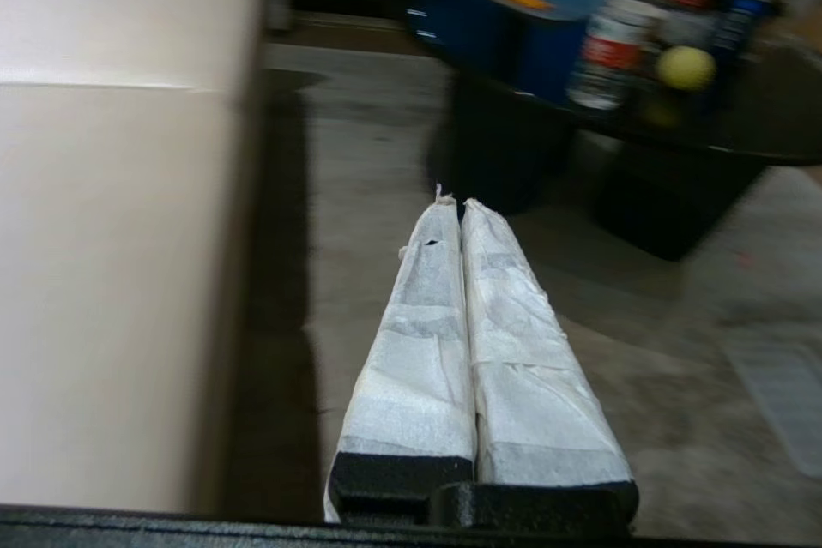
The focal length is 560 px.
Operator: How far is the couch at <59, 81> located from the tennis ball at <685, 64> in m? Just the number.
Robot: 0.857
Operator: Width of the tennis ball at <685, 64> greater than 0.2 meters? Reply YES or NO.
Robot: NO
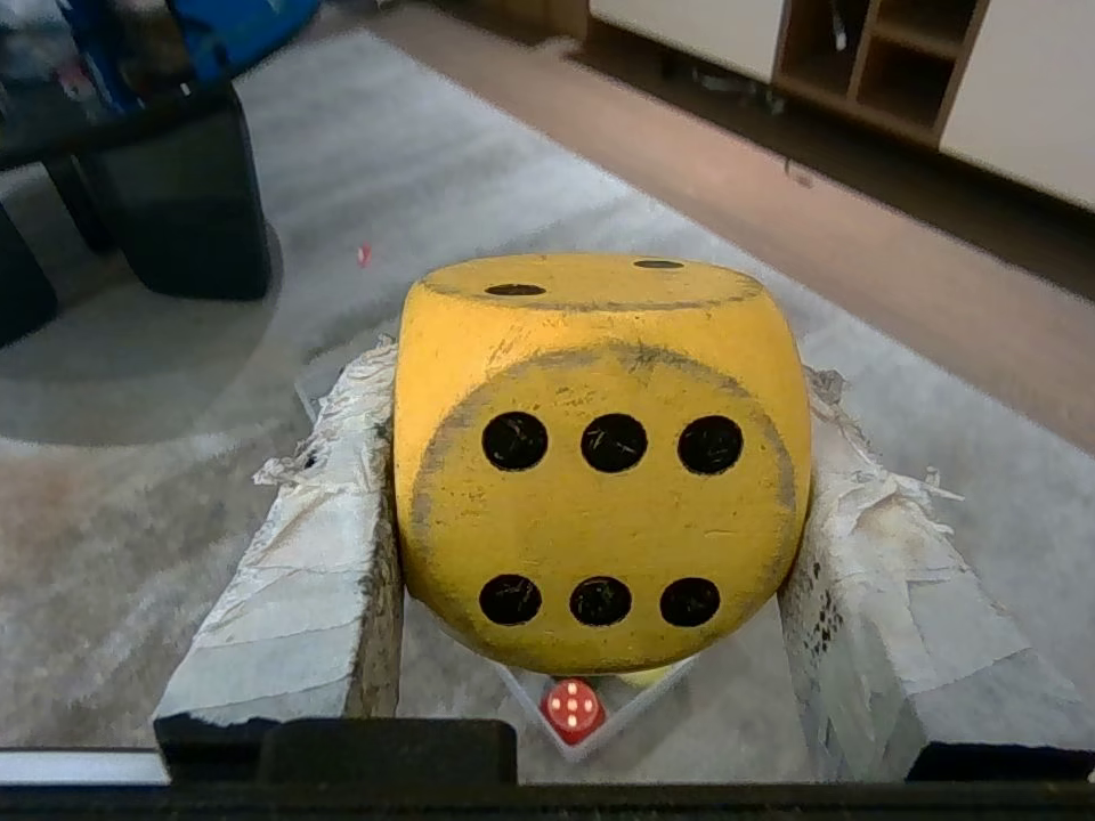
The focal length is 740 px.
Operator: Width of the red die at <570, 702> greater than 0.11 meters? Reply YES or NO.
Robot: NO
